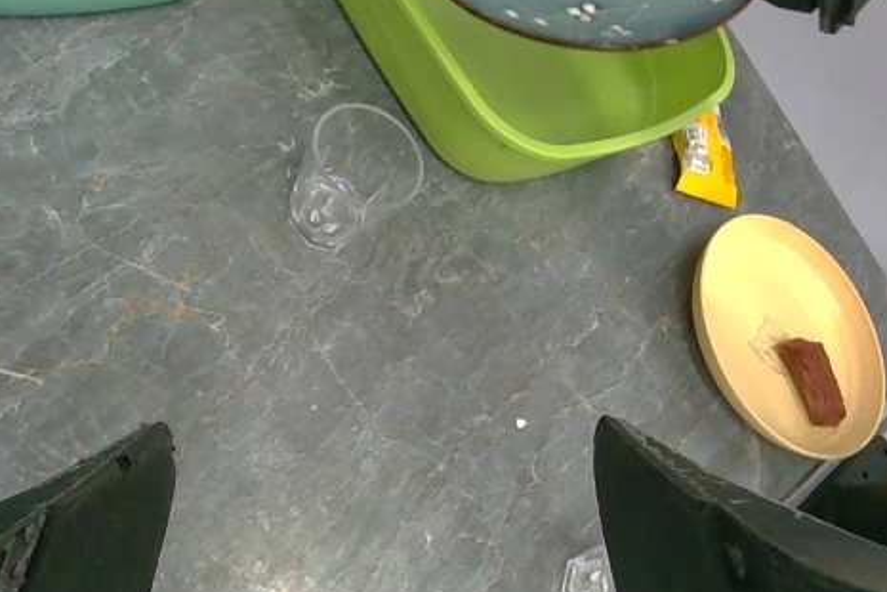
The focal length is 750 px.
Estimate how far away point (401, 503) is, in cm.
41.8
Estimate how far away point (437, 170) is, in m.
0.506
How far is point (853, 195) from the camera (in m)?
0.731
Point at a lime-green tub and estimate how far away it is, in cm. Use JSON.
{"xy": [548, 113], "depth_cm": 57.0}
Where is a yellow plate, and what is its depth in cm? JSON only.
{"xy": [769, 285], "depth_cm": 61.3}
